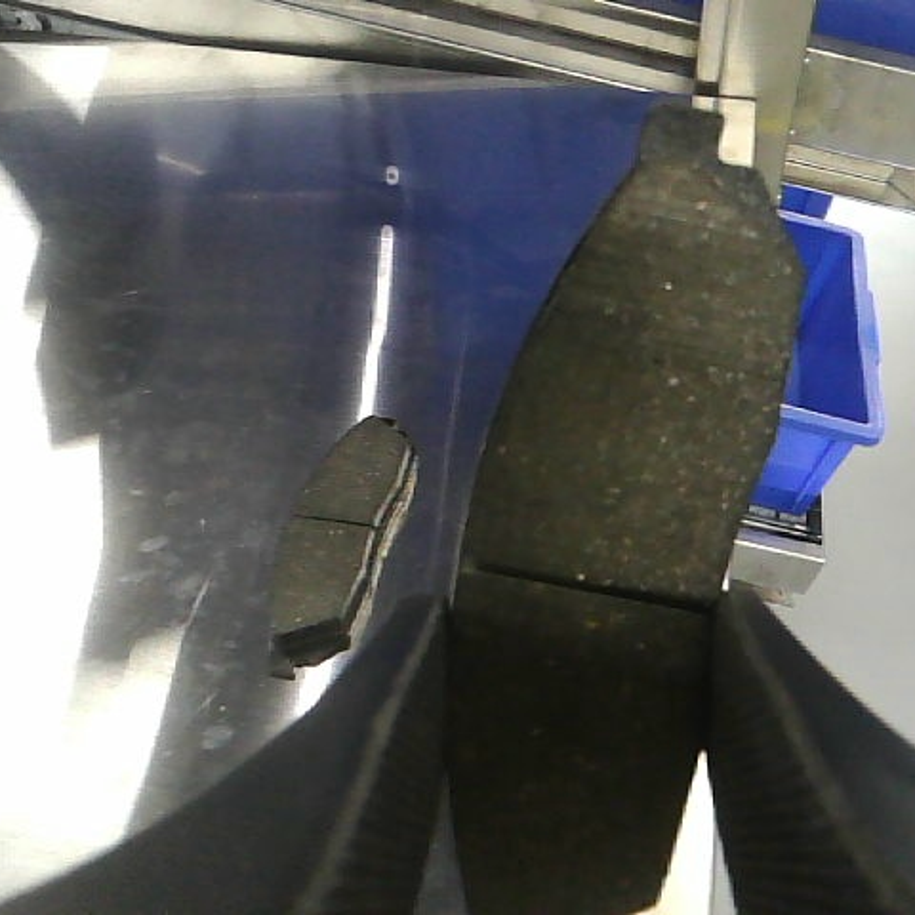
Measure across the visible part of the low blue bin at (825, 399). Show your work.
Actual span ≈ 35.1 cm
Edge pixels: (814, 499), (844, 230)
Span in the image = √((844 - 814)² + (499 - 230)²) = 271 px
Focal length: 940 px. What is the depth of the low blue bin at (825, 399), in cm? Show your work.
Depth = focal length · actual span / span in the image = 940 · 35.1 / 271 = 121.7 cm
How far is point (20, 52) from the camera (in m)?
0.594
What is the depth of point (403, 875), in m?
0.092
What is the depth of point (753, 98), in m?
0.594
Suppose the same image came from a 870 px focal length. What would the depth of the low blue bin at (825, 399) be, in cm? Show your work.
Depth = focal length · actual span / span in the image = 870 · 35.1 / 271 = 112.7 cm
